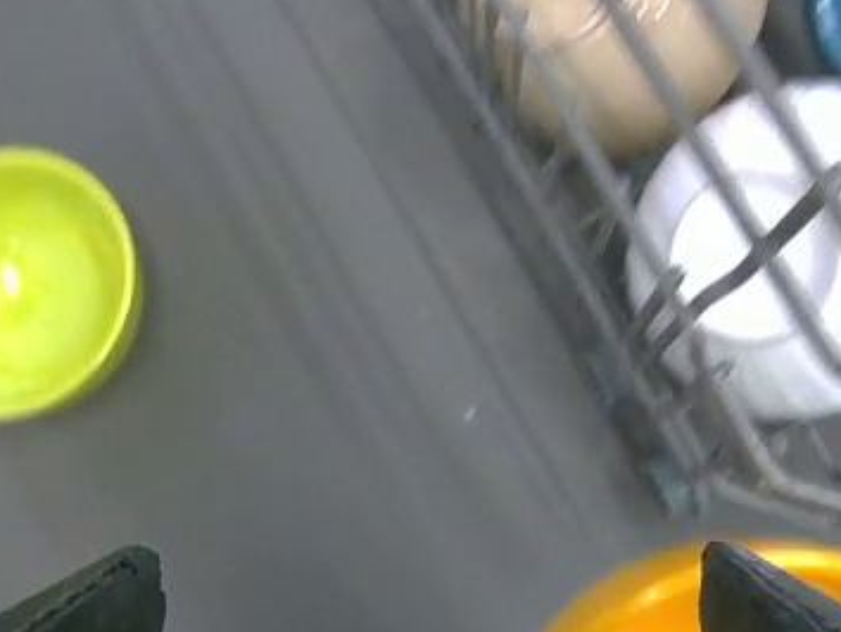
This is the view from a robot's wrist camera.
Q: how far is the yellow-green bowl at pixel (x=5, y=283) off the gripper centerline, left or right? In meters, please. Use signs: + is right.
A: -0.186
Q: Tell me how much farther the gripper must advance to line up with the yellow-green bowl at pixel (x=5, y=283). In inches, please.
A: 9.3
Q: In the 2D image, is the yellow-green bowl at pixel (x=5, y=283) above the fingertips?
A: yes
